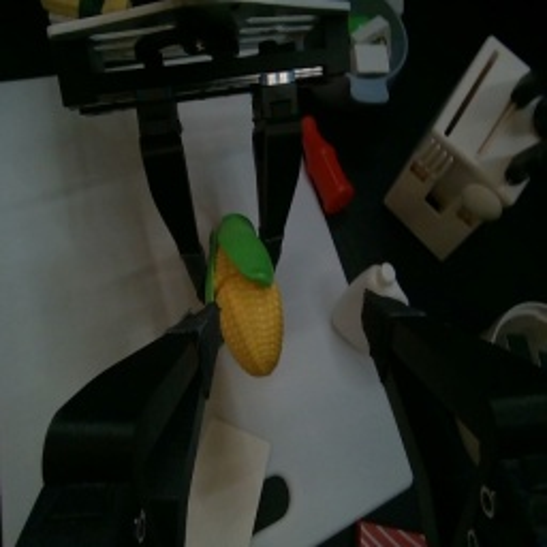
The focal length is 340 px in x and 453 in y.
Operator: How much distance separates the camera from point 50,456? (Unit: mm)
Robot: Looks like 70 mm.
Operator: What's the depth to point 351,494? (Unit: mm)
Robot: Somewhere near 255 mm.
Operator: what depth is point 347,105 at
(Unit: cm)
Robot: 28.3 cm or so.
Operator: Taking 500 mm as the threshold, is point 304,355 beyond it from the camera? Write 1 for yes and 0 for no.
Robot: 0
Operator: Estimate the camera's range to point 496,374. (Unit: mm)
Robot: The camera is 78 mm from point 496,374.
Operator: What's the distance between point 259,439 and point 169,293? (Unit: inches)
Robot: Somewhere around 4.3 in.
